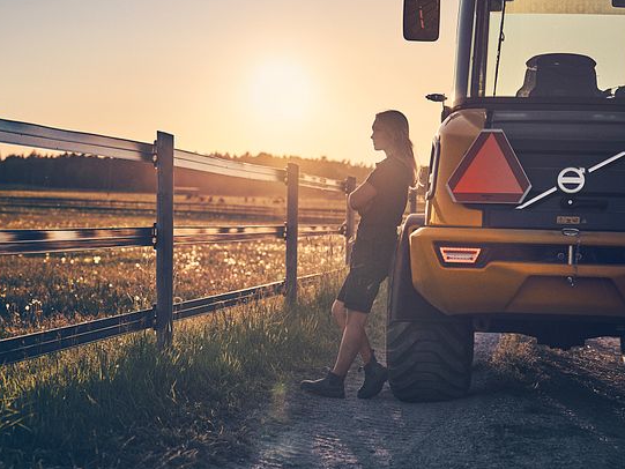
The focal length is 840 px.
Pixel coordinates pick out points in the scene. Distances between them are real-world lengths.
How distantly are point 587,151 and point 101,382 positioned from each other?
3099 mm

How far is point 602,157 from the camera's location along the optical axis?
4.97 m

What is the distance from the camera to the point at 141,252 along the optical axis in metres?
19.1

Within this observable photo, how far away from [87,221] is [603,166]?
1246 inches

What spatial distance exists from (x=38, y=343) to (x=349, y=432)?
1.86m

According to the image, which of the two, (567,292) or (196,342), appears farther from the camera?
(196,342)

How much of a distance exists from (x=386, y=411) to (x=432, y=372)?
400 millimetres

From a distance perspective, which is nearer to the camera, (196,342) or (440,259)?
(440,259)

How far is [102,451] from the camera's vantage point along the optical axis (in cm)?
399

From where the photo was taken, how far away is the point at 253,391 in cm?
550

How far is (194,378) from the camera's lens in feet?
17.3

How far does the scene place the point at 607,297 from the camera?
191 inches

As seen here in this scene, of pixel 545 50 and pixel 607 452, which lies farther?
pixel 545 50

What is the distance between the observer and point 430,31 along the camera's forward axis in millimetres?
5320

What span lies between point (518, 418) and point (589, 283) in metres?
0.89

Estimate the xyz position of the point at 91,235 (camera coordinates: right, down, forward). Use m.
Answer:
(-1.43, 0.00, 5.38)

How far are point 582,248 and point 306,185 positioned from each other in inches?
208

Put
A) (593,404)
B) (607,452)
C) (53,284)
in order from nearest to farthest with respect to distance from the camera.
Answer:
1. (607,452)
2. (593,404)
3. (53,284)

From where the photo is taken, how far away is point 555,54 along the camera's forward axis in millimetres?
5780

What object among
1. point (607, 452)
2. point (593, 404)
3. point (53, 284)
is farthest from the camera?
point (53, 284)

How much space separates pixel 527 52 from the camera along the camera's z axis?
581cm

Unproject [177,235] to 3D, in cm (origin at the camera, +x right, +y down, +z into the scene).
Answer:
(-102, 0, 630)

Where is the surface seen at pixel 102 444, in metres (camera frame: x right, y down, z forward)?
(-1.03, 1.02, 4.06)
